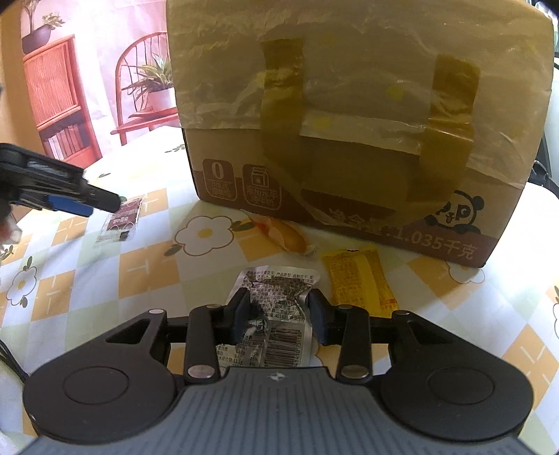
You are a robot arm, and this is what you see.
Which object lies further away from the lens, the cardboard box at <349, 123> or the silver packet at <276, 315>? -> the cardboard box
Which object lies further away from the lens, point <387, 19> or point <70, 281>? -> point <70, 281>
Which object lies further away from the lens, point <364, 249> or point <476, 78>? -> point <364, 249>
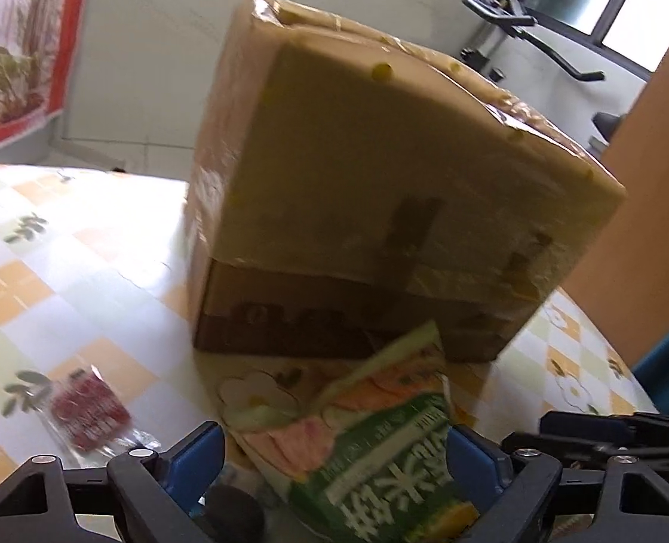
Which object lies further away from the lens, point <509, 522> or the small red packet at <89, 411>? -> the small red packet at <89, 411>
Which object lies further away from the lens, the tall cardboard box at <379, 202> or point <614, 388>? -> point <614, 388>
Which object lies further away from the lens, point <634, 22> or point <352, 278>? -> point <634, 22>
